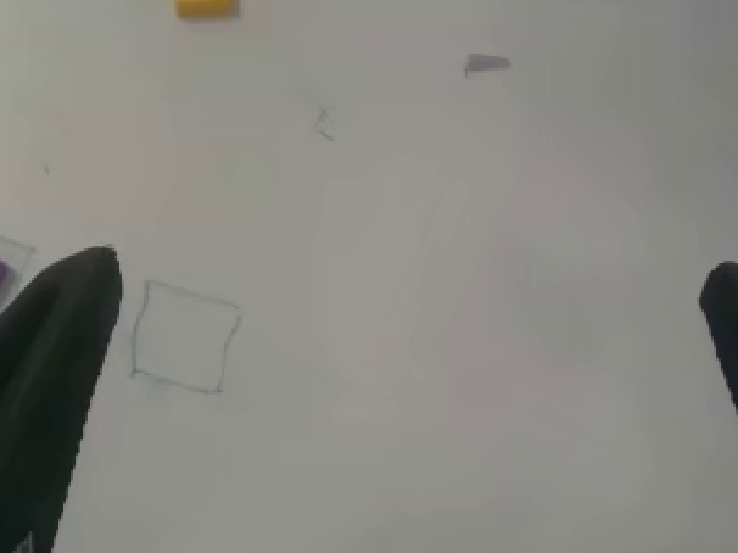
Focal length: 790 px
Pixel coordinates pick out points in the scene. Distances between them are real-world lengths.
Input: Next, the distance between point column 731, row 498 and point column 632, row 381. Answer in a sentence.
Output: The 3D distance between point column 731, row 498 and point column 632, row 381 comes to 9.2 centimeters.
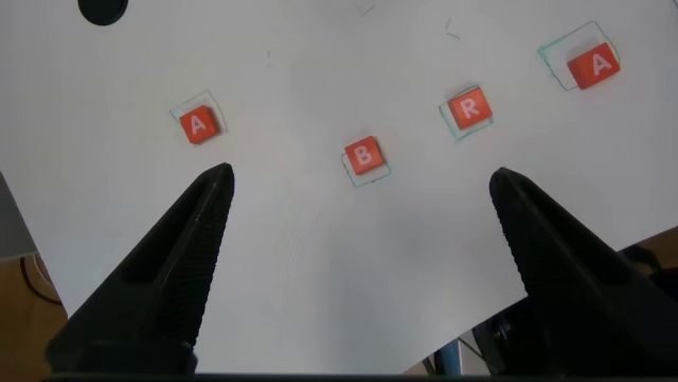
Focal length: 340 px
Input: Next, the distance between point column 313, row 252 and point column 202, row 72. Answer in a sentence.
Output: The 3D distance between point column 313, row 252 and point column 202, row 72 comes to 22.1 centimeters.
